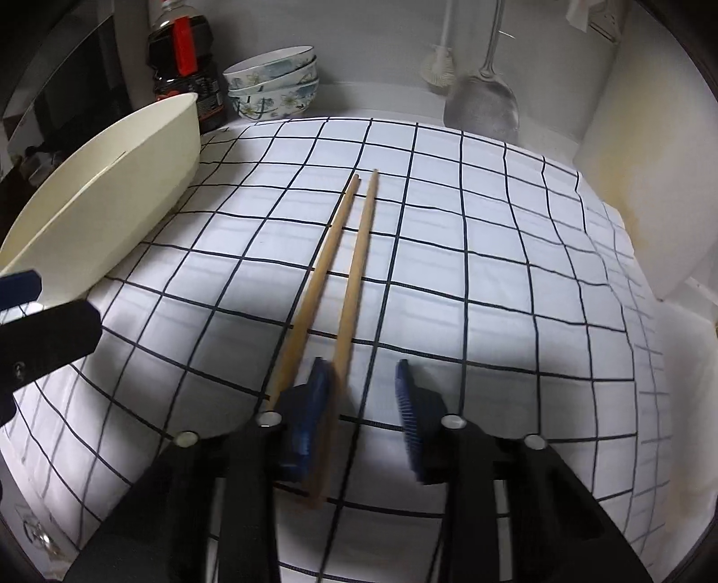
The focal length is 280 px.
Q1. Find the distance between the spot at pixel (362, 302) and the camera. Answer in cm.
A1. I'd say 14.9 cm.

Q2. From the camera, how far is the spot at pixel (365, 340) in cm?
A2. The depth is 13.7 cm.

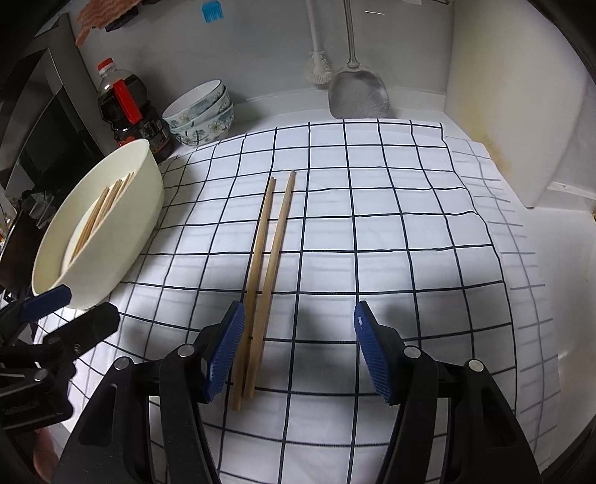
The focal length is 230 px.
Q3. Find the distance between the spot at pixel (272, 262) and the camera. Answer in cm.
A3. I'd say 19.8 cm.

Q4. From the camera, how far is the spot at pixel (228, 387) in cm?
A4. The depth is 14.6 cm.

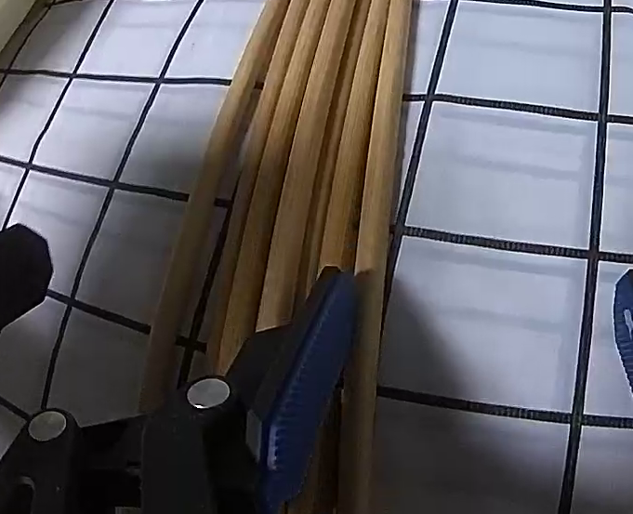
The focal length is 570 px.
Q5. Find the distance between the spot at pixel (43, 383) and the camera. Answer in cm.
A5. I'd say 15.8 cm.

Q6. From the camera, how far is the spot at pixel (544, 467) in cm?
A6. The depth is 11.0 cm.

